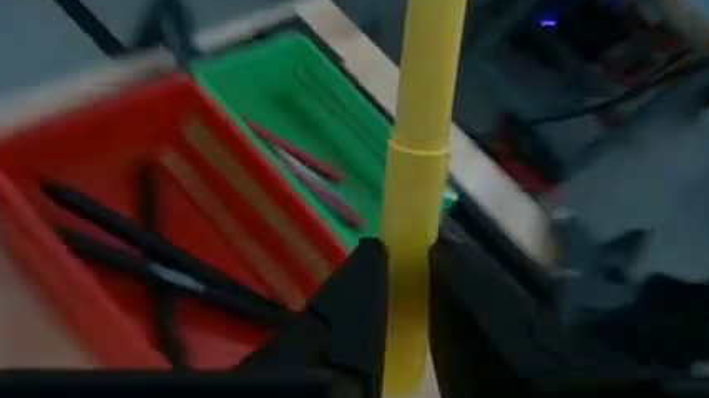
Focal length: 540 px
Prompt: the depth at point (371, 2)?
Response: Depth: 2629 mm.

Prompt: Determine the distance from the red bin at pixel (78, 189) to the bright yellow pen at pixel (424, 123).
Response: The distance is about 219 mm.

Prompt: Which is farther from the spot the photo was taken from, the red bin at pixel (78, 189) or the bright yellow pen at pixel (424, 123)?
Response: My answer is the red bin.

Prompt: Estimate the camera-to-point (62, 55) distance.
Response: Estimated at 1369 mm.

